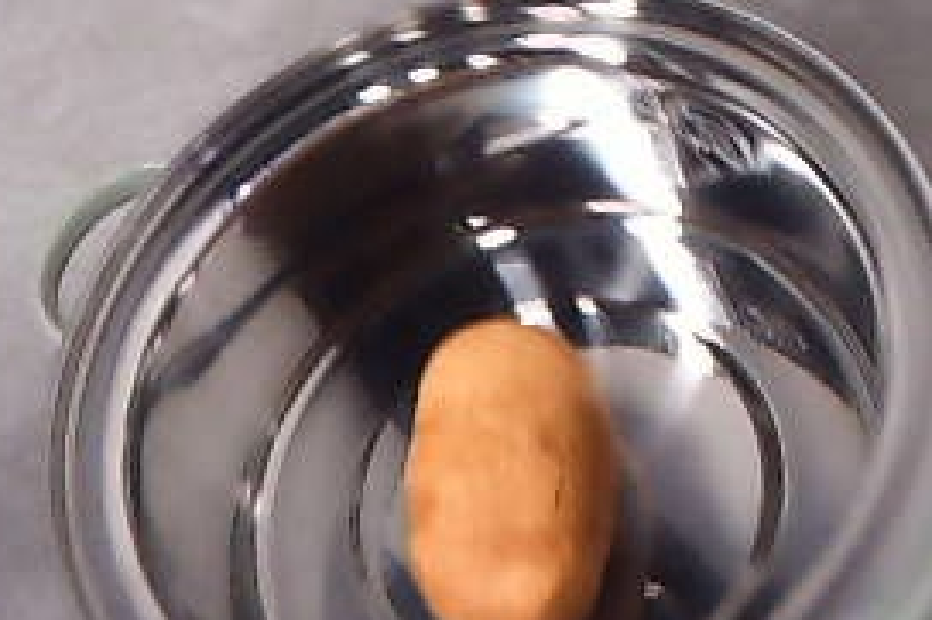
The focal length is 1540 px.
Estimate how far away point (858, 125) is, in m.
0.387
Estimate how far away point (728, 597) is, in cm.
44.4
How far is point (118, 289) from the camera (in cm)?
43.0
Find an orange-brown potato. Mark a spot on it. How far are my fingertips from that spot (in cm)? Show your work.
Where the fingertips would meet: pixel (471, 563), depth ~ 13.4 cm
Orange-brown potato: pixel (512, 481), depth ~ 39.9 cm
Ahead = object depth - fingertip depth = 39.9 - 13.4 = 26.5 cm
Right of the fingertips ~ 1.0 cm
Down from the fingertips ~ 3.0 cm
Distance = sqrt(ahead**2 + right**2 + down**2) = sqrt(26.5**2 + 1.0**2 + 3.0**2) = 26.7 cm
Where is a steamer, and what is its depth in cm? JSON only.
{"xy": [87, 443], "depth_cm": 41.1}
